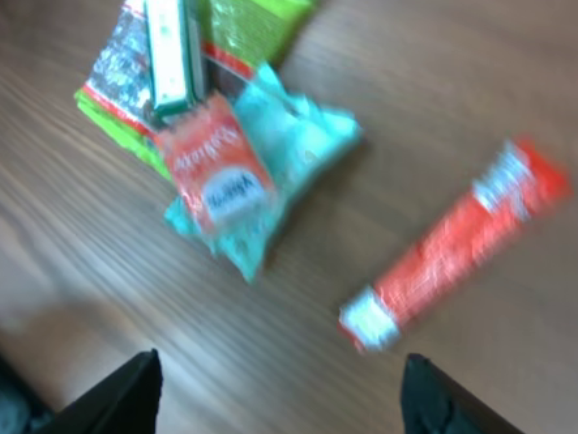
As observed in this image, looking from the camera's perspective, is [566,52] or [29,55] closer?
[566,52]

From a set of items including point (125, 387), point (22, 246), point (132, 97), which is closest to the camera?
point (125, 387)

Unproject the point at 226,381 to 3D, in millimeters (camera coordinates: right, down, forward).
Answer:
(-45, 118, 302)

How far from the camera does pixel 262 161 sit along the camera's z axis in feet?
0.880

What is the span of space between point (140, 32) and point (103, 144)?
100 mm

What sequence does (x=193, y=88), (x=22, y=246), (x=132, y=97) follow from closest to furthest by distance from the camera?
(x=193, y=88) → (x=132, y=97) → (x=22, y=246)

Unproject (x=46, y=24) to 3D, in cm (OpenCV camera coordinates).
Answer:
(-22.9, -18.2, 39.1)

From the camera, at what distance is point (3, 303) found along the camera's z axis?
1.287 ft

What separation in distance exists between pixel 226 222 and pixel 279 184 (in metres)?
0.043

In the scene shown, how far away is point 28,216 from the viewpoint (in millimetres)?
386

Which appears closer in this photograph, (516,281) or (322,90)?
(516,281)

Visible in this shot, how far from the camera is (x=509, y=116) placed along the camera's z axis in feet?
0.809

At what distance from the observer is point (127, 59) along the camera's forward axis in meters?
0.313

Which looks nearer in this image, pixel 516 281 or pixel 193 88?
pixel 516 281

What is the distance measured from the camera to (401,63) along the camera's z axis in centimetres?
27.1

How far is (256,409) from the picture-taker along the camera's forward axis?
0.293 metres

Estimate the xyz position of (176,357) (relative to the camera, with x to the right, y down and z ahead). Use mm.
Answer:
(-85, 107, 319)

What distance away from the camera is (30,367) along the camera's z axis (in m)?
0.375

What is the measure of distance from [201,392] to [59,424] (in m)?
0.269

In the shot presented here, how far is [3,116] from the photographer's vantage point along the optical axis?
0.406 m

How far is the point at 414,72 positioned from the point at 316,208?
106 millimetres

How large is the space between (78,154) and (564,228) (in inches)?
14.41

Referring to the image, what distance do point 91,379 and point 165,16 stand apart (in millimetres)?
291
